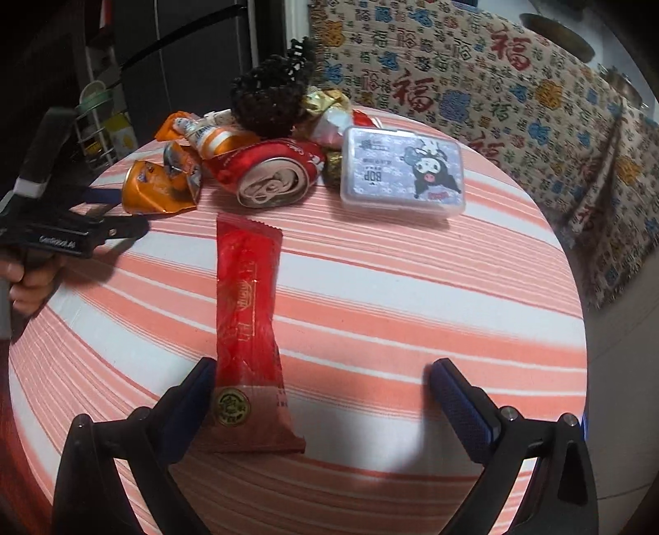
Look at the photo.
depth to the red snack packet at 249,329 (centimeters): 11.0
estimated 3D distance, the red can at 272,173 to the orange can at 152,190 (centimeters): 11.1
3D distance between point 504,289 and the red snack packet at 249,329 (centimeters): 17.2
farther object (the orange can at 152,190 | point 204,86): point 204,86
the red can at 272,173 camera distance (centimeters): 15.3
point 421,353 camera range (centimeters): 12.3
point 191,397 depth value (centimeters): 8.0
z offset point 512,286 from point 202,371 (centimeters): 6.1
